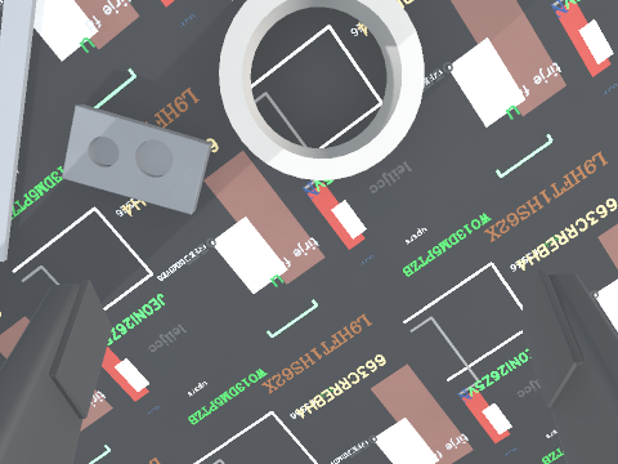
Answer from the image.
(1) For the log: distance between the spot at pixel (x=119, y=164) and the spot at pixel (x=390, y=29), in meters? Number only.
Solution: 0.161
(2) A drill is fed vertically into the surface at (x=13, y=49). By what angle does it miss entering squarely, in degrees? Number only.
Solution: 0
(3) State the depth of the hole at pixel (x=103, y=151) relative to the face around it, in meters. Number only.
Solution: 0.008
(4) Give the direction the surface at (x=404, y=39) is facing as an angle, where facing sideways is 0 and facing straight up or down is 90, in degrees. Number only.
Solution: 90
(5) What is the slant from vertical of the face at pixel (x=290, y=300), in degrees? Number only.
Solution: 90
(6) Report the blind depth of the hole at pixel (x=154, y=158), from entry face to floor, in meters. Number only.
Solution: 0.005
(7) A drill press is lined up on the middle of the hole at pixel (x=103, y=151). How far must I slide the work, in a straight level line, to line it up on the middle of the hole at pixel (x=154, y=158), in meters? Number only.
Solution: 0.027
